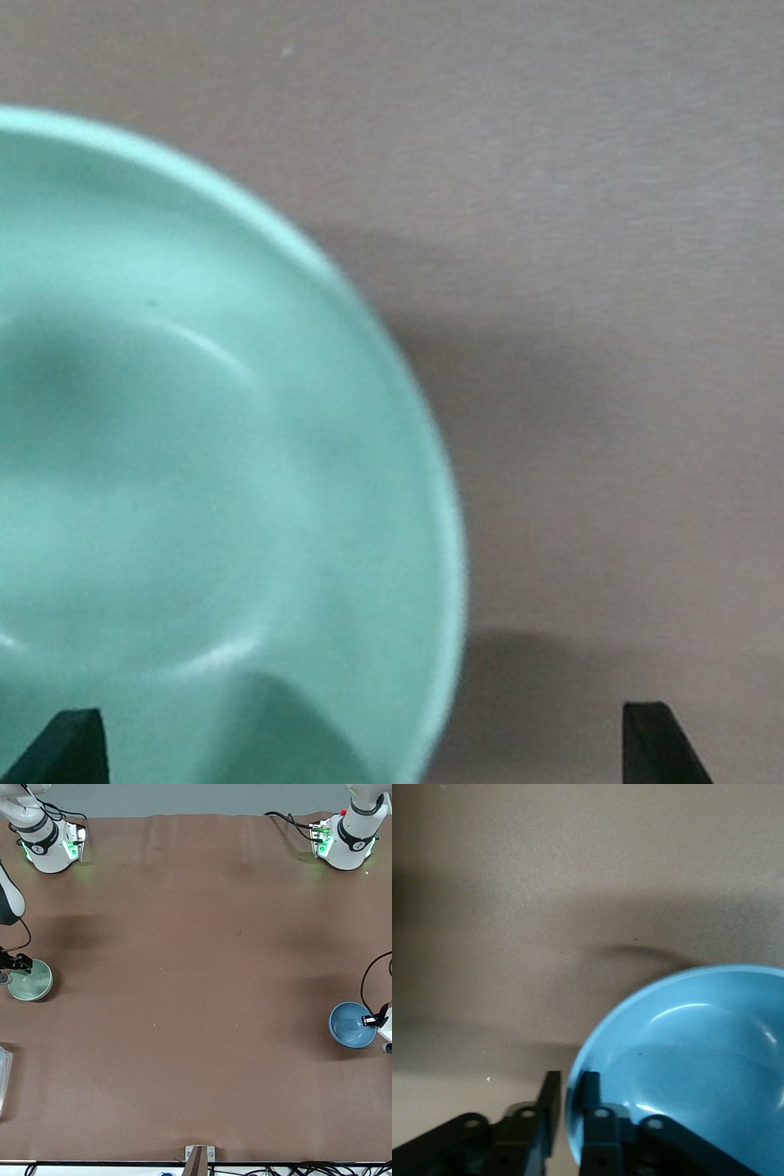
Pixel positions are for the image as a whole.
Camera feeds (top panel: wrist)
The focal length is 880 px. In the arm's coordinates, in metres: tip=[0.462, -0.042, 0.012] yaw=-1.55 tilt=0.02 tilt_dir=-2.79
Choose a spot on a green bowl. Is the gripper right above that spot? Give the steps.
Green bowl: pixel (32, 494)
Spot straight below the gripper: (365, 723)
Error right in the image ≈ -0.062 m
Error up in the image ≈ 0.042 m
Image right, in the arm's axes = (cos(yaw), sin(yaw)) = (cos(-1.55), sin(-1.55)) = (0.021, -1.000)
Image up, in the arm's axes = (-sin(yaw), cos(yaw)) = (1.000, 0.021)
Move = error right × image right + error up × image up = -0.062 × (0.021, -1.000) + 0.042 × (1.000, 0.021) = (0.041, 0.063) m
Target = tip + move = (0.462, -0.042) + (0.041, 0.063) = (0.503, 0.021) m
Length of the move = √(0.041² + 0.063²) = 0.075 m
Lined up (within 0.02 m)? 0.075 ≥ 0.02, so no
